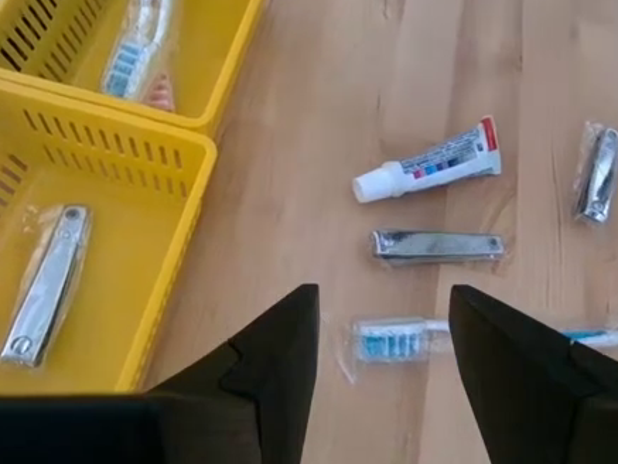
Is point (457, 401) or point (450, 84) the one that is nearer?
point (457, 401)

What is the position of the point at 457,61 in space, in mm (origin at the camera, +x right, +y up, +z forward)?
(105, 120, 314)

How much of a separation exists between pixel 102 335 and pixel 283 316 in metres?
0.174

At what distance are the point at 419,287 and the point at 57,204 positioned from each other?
7.83 inches

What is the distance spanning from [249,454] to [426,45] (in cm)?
31.6

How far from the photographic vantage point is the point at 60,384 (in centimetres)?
22.1

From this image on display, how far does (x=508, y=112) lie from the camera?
0.994 ft

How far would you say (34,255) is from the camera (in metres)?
0.238

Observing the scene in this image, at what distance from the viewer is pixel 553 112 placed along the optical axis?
12.08 inches

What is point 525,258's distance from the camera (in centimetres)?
26.7

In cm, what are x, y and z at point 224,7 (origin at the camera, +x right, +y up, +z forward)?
(-5.5, 14.8, 30.5)

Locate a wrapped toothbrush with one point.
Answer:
(388,341)

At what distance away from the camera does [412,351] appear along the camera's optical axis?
9.10 inches

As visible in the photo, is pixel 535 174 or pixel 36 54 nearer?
pixel 36 54

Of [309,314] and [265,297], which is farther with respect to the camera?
[265,297]

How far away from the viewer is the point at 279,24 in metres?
0.309

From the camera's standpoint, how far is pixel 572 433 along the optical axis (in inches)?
2.22

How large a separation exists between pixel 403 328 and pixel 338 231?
0.218 feet
